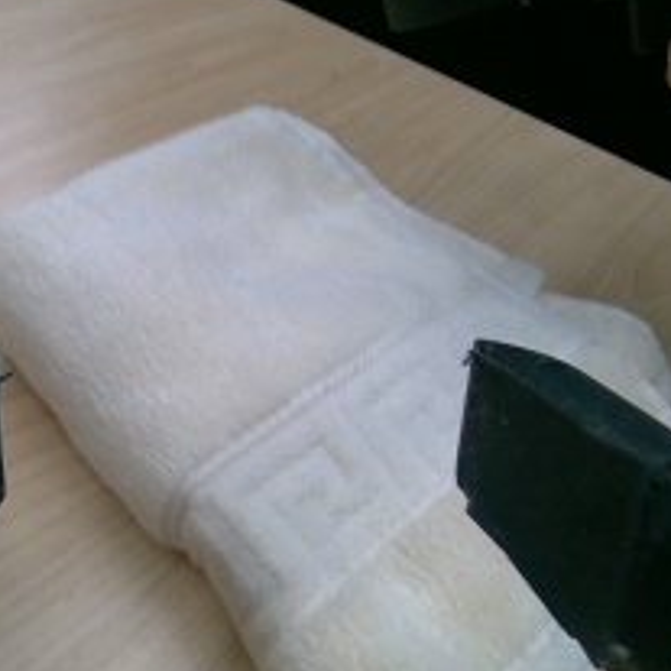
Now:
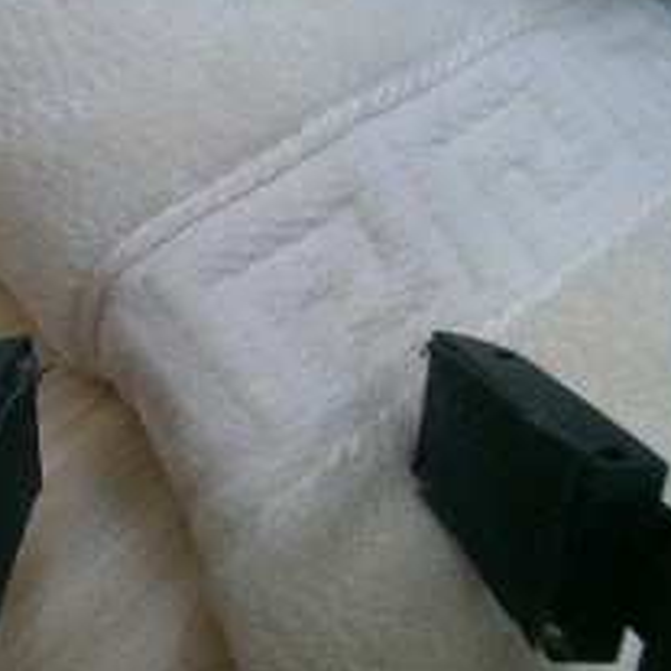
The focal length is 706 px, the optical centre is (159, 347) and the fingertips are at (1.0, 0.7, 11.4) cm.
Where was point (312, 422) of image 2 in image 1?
[310, 573]
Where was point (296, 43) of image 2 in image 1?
[283, 351]
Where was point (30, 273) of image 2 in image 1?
[137, 491]
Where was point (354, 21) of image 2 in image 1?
[317, 332]
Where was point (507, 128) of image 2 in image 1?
[412, 389]
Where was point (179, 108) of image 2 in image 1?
[220, 395]
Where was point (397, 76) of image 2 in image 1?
[343, 365]
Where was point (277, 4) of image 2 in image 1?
[271, 325]
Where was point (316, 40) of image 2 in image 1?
[294, 348]
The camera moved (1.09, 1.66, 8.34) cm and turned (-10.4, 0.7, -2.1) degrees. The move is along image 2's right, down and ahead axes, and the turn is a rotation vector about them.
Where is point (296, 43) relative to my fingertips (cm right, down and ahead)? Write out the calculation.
Match in image 1: (283, 351)
Lens distortion: small
Corrected for the turn = (283, 351) rotated by (10.4, -0.7, 2.1) degrees = (278, 226)
Parallax in y = 226 - 43 = 183 px
Pixels from centre = 226 - 347 = -121 px
Depth = (focal length × move down - pixels from centre × move ahead) / parallax = (706 × 1.66 - (-121) × 8.34) / 183 = (1171.96 - (-1009.14)) / 183 = 2181.1 / 183 = 11.9 cm
Right of the camera = (x - centre x) × depth / focal length = (296 - 159) × 11.9 / 706 = 2.3 cm
Down from the camera = (y - centre y) × depth / focal length = (43 - 347) × 11.9 / 706 = -5.1 cm
Offset = (right, down, depth) - fingertips = (2.3, -5.1, 11.9) - (1.0, 0.7, 11.4) = (1.3, -5.8, 0.5) cm
Is that point where the fingertips would close? no
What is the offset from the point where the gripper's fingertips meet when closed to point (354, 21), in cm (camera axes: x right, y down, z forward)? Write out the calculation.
Match in image 1: (317, 332)
Lens distortion: small
Corrected for the turn = (317, 332) rotated by (10.4, -0.7, 2.1) degrees = (314, 208)
Parallax in y = 208 - 21 = 187 px
Pixels from centre = 208 - 347 = -139 px
Depth = (focal length × move down - pixels from centre × move ahead) / parallax = (706 × 1.66 - (-139) × 8.34) / 187 = (1171.96 - (-1159.26)) / 187 = 2331.22 / 187 = 12.5 cm
Right of the camera = (x - centre x) × depth / focal length = (354 - 159) × 12.5 / 706 = 3.5 cm
Down from the camera = (y - centre y) × depth / focal length = (21 - 347) × 12.5 / 706 = -5.8 cm
Offset = (right, down, depth) - fingertips = (3.5, -5.8, 12.5) - (1.0, 0.7, 11.4) = (2.5, -6.5, 1.1) cm
Is that point where the fingertips would close? no
